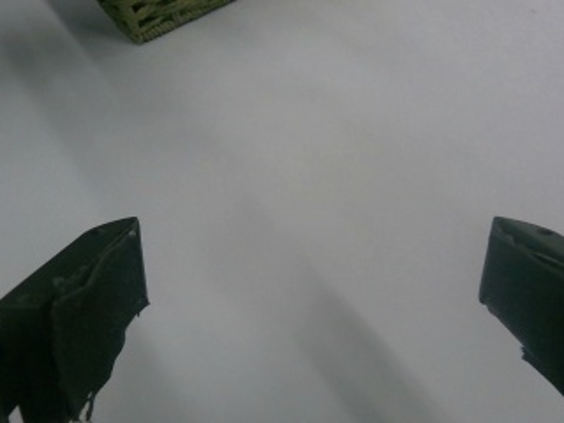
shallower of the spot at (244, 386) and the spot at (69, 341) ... spot at (69, 341)
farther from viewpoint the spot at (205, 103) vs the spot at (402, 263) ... spot at (205, 103)
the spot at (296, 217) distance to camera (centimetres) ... 18.5
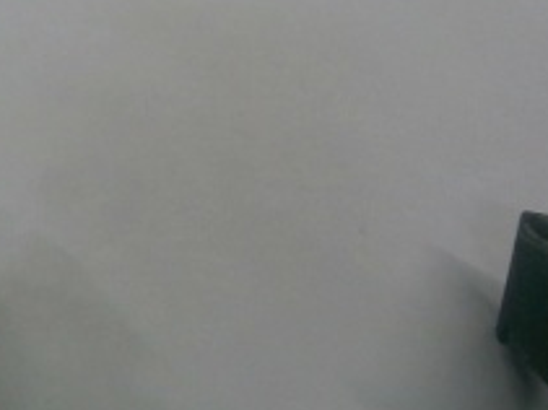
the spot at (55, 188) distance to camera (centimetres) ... 12.5
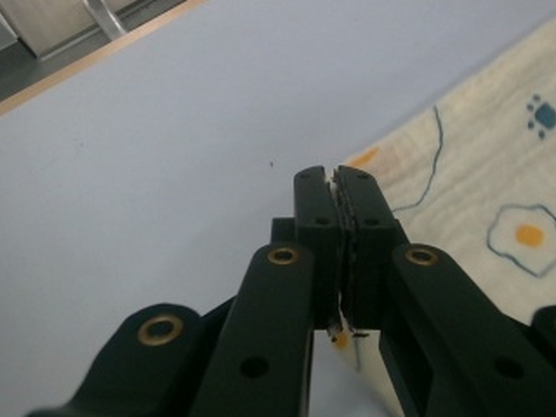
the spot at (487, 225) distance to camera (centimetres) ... 14.0
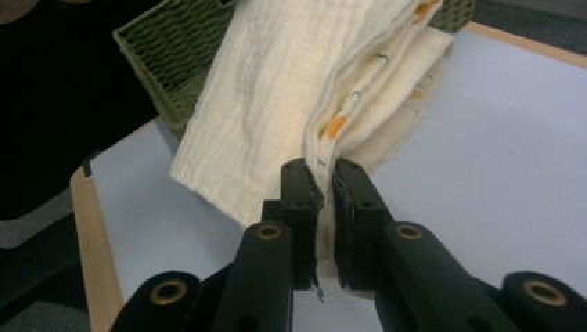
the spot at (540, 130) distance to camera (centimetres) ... 27.6
